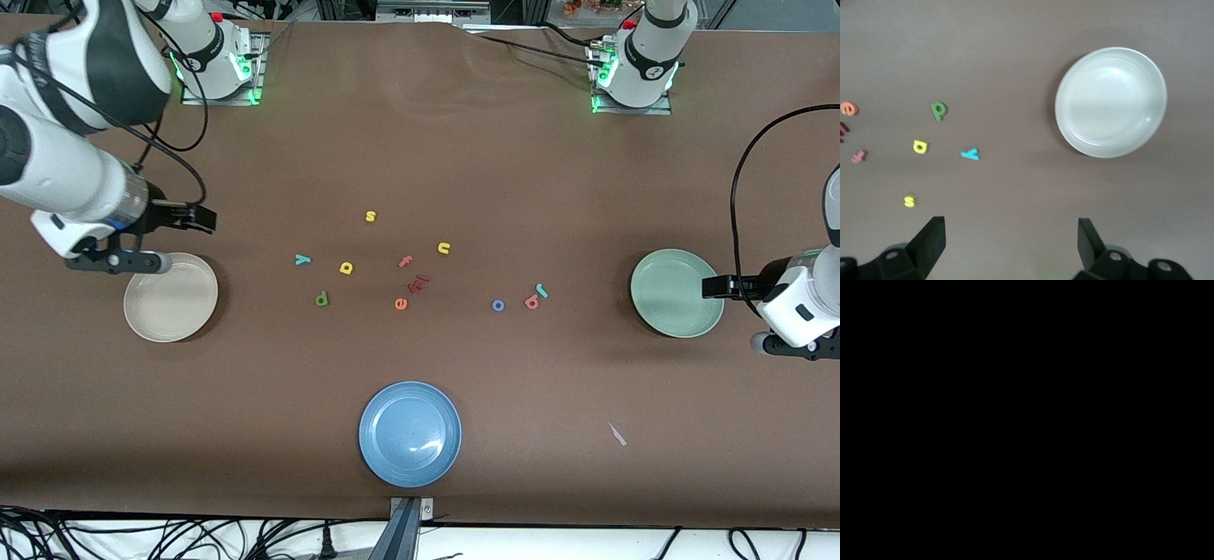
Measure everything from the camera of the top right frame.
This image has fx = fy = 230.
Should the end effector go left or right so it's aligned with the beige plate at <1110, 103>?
right

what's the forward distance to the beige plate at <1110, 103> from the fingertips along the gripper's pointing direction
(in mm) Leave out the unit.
269

